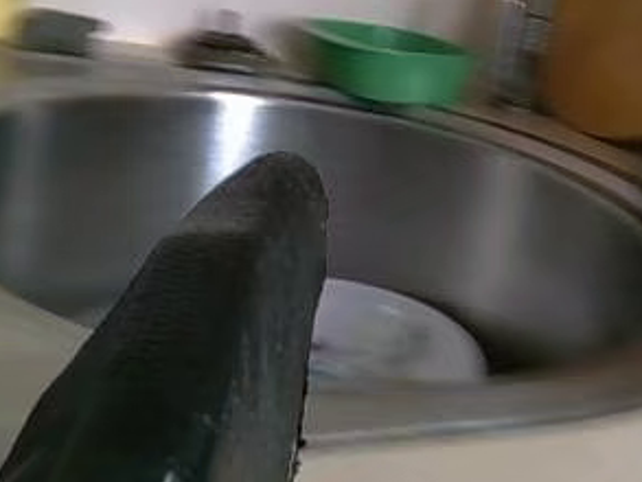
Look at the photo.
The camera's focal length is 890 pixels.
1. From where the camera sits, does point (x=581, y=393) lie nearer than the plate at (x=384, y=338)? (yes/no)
Yes.
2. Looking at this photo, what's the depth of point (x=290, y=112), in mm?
Approximately 637 mm.
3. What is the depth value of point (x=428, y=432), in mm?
Approximately 272 mm.
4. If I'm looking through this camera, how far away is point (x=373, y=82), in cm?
Approximately 65.1 cm.
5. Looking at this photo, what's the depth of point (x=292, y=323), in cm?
Approximately 8.1 cm.
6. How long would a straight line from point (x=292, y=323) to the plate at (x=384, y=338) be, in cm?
Approximately 54.3 cm.
